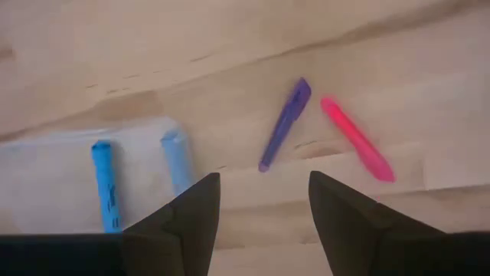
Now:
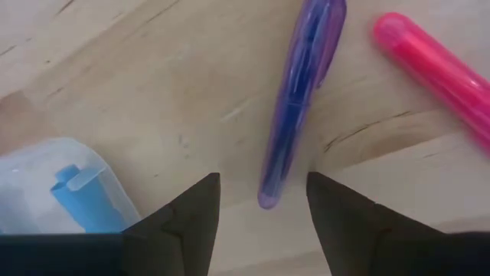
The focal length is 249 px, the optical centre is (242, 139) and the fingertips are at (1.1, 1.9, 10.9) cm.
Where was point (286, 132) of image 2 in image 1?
[278, 136]
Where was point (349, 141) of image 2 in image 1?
[306, 146]
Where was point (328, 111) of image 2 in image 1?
[298, 131]
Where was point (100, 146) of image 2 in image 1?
[185, 125]
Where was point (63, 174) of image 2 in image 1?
[165, 134]
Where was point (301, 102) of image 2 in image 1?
[286, 124]
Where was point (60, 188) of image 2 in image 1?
[165, 140]
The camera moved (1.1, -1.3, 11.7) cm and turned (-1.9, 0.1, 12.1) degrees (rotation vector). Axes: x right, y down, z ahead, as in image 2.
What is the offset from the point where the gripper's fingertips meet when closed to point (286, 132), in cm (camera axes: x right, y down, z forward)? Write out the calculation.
Same point in image 1: (278, 136)
Lens distortion: small, but the point shifts too little to triangulate reliably
Depth by eye ≈ 9.6 cm
Right of the camera = (x - centre x) * depth / focal length = (286 - 242) * 9.6 / 249 = 1.7 cm
Down from the camera = (y - centre y) * depth / focal length = (132 - 139) * 9.6 / 249 = -0.3 cm
Offset = (right, down, depth) - fingertips = (1.7, -0.3, 9.6) - (1.1, 1.9, 10.9) = (0.6, -2.2, -1.3) cm
Would closing now pinch that exact spot? no
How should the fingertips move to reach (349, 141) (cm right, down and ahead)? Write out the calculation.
Same point in image 1: (306, 146)
Lens distortion: small
Without the rotation = (306, 146) rotated by (1.9, -0.1, -12.1) degrees = (305, 124)
Shift in x = 305 - 349 = -44 px
Pixels from centre = 305 - 242 = 63 px
Depth = (focal length * move right - pixels from centre * move ahead) / shift = (249 * 1.1 - 63 * 11.7) / (-44) = (273.9 - 737.1) / (-44) = -463.2 / (-44) = 10.5 cm
Right of the camera = (x - centre x) * depth / focal length = (349 - 242) * 10.5 / 249 = 4.5 cm
Down from the camera = (y - centre y) * depth / focal length = (141 - 139) * 10.5 / 249 = 0.1 cm
Offset = (right, down, depth) - fingertips = (4.5, 0.1, 10.5) - (1.1, 1.9, 10.9) = (3.4, -1.8, -0.4) cm
Would closing now pinch that exact spot? no
